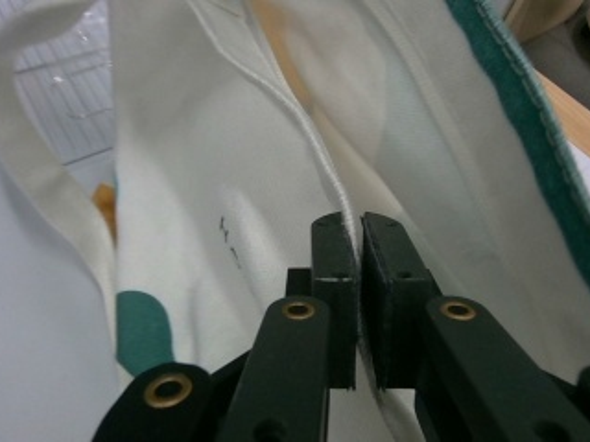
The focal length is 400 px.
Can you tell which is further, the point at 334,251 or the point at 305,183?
the point at 305,183

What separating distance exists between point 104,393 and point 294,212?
146mm

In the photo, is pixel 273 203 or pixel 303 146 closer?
pixel 303 146

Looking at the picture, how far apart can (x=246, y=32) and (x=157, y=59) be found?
5.0 centimetres

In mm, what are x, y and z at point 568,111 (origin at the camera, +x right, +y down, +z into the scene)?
(286, -115, 400)

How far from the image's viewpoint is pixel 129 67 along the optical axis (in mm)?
194

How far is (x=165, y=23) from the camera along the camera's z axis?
18.1 cm

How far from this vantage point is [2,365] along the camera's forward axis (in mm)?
212

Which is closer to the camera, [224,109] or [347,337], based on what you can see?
[347,337]

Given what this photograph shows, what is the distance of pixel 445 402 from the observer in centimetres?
6.6

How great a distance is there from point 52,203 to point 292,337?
0.237 meters

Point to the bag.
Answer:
[207,185]

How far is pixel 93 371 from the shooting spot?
0.703ft

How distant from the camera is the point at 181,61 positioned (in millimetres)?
186

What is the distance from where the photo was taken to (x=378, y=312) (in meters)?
0.083

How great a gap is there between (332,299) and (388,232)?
3.1 centimetres

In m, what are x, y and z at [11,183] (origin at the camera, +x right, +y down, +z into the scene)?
(-0.181, -0.024, 0.266)

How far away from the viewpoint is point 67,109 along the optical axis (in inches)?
11.89
